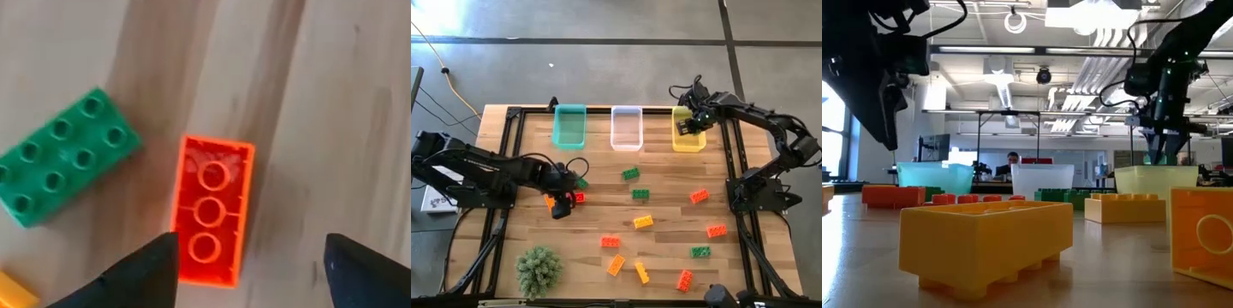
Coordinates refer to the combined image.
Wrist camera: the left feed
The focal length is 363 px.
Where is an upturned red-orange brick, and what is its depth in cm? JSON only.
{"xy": [211, 211], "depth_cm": 16.1}
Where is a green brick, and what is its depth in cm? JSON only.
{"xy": [60, 155], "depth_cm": 15.4}
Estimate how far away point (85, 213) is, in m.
0.18
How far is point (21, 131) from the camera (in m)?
0.17
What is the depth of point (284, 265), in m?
0.18
